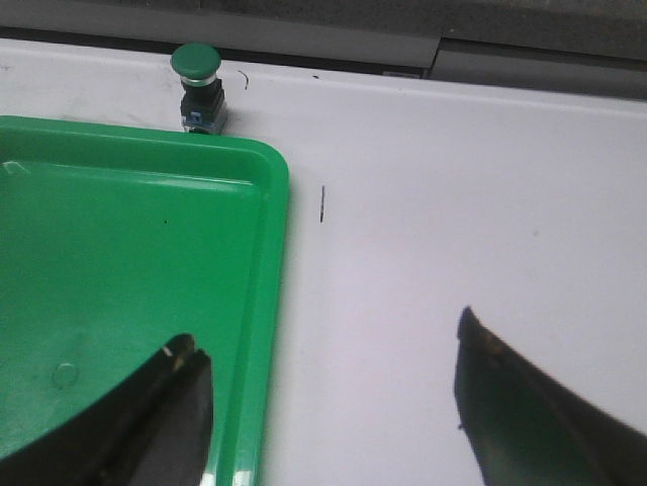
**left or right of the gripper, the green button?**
left

